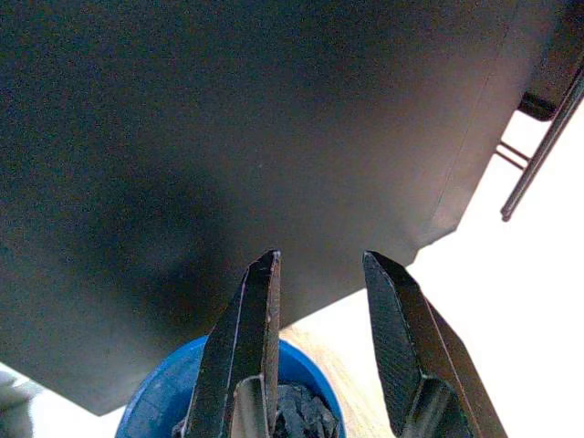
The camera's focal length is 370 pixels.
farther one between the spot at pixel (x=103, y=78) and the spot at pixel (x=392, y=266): The spot at pixel (x=103, y=78)
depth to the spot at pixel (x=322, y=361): 80.5 centimeters
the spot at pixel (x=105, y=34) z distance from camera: 30.1 centimeters
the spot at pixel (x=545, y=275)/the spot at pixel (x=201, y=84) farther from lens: The spot at pixel (x=545, y=275)
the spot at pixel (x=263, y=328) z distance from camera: 7.6 centimeters
